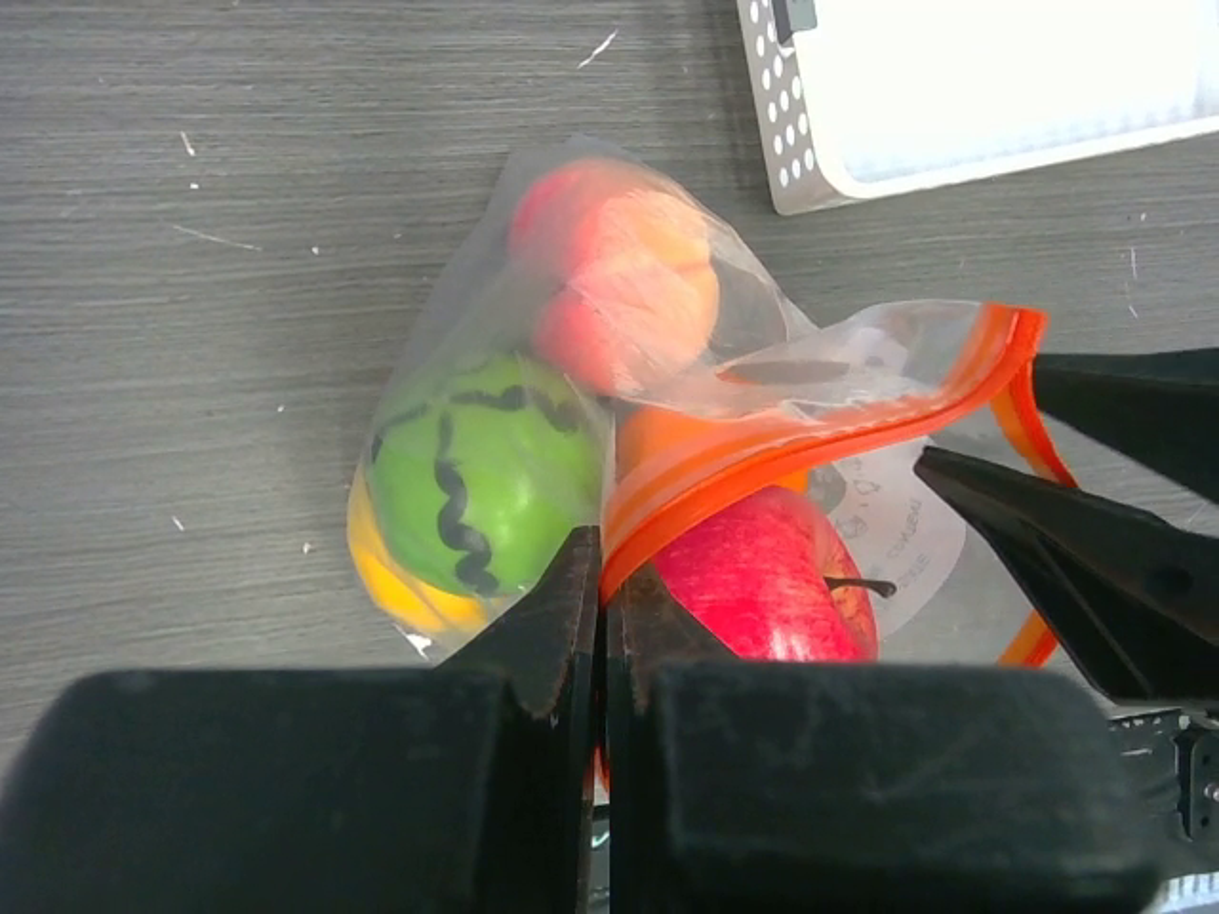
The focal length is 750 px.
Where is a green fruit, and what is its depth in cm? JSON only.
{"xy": [484, 461], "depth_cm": 22.9}
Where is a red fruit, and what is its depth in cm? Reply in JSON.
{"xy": [751, 570], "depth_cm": 18.6}
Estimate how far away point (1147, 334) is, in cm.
41.4
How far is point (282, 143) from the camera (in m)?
0.33
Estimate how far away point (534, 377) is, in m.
0.25
